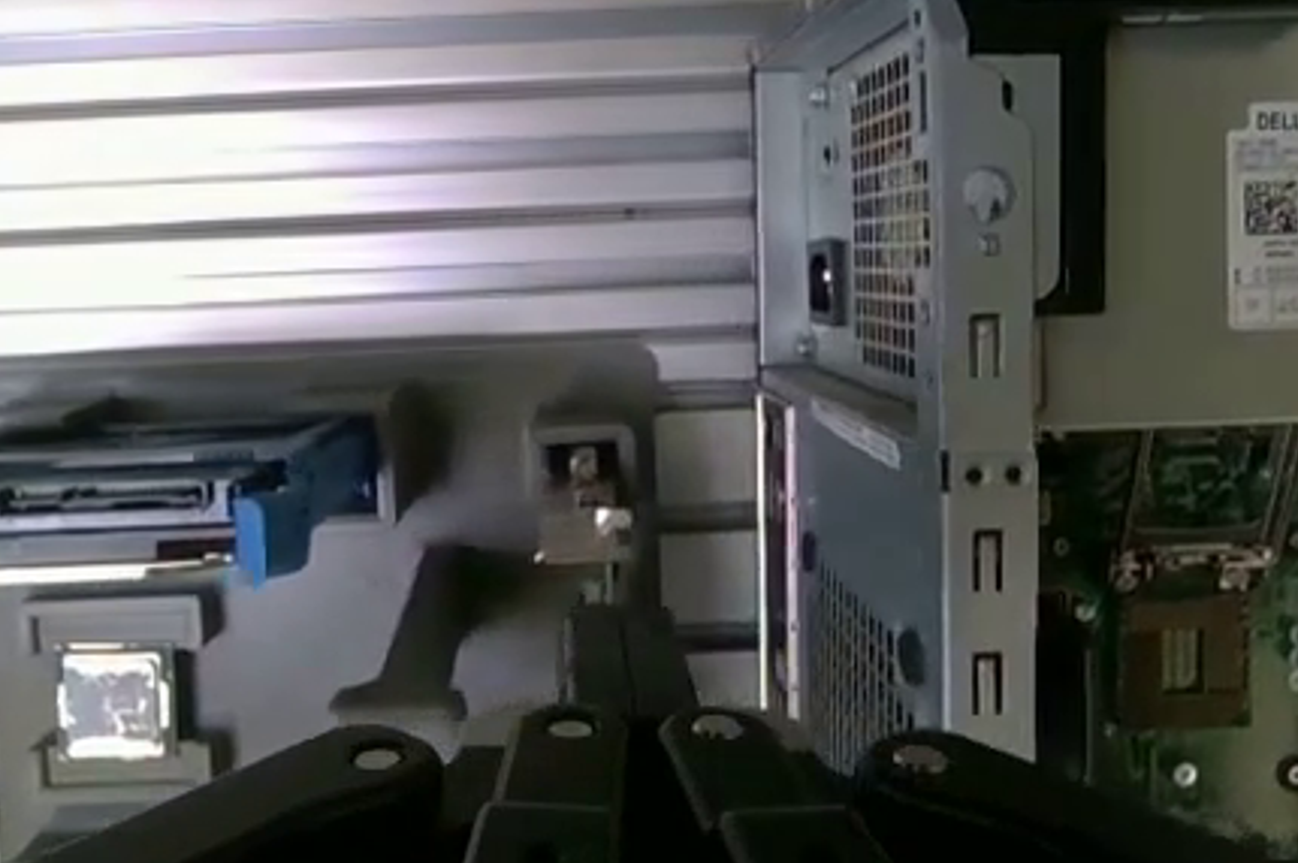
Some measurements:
What's the grasp width for the square silver processor @ <113, 689>? Measure in metres.
approximately 0.035 m
